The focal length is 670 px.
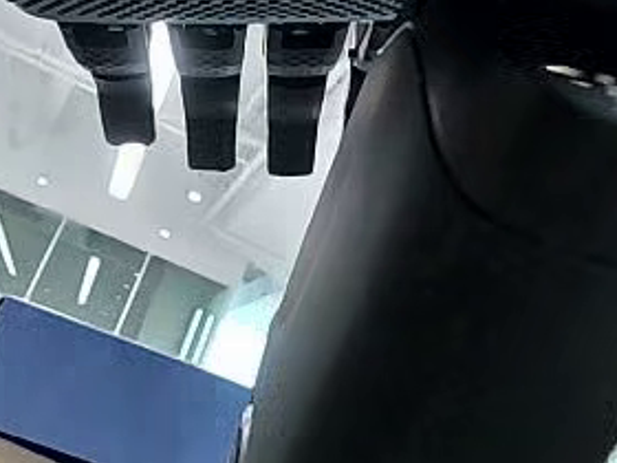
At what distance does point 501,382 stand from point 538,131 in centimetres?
2.4

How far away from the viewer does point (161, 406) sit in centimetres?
24.5

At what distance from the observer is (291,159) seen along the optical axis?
0.631 feet

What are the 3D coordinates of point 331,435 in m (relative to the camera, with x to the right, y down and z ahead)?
(0.002, 0.021, 0.074)

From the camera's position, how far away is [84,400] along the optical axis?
23.6 centimetres

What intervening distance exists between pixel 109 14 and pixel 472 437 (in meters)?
0.071

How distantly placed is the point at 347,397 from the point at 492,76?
0.036 m

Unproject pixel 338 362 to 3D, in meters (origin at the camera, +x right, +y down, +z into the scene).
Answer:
(0.003, 0.013, 0.070)

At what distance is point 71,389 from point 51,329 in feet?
0.071

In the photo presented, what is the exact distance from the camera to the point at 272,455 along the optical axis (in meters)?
0.084

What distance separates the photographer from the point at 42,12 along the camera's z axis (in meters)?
0.090

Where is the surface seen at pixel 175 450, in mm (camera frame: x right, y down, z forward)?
(-47, 75, 241)

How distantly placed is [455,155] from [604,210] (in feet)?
0.038

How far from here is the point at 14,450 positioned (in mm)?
222

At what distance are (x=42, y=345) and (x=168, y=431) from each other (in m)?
0.053

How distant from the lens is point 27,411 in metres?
0.225

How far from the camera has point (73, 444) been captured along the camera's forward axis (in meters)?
0.227

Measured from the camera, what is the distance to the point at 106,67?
142 mm
